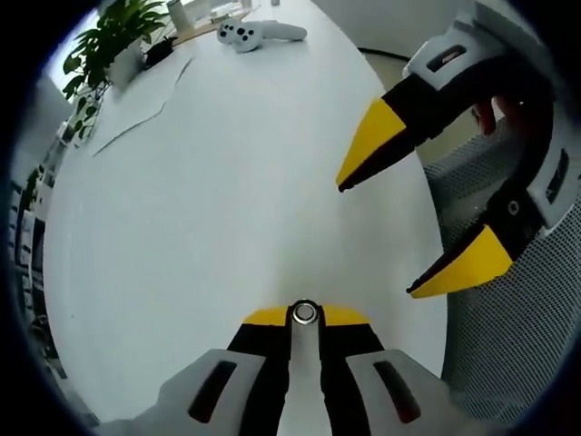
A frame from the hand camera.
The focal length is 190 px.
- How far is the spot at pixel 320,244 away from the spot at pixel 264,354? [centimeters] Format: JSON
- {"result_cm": 9.5}
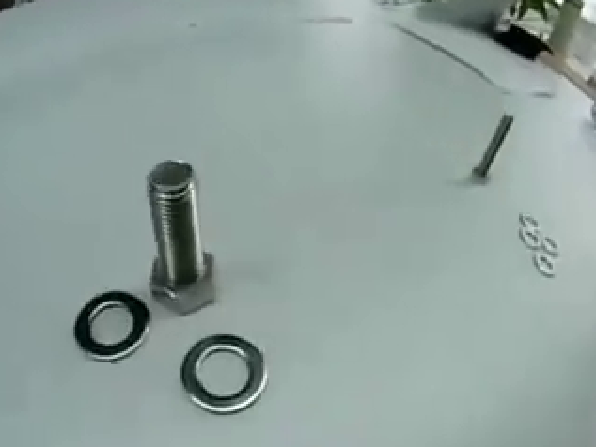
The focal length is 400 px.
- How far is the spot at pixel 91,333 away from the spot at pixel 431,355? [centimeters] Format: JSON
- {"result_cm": 16.7}
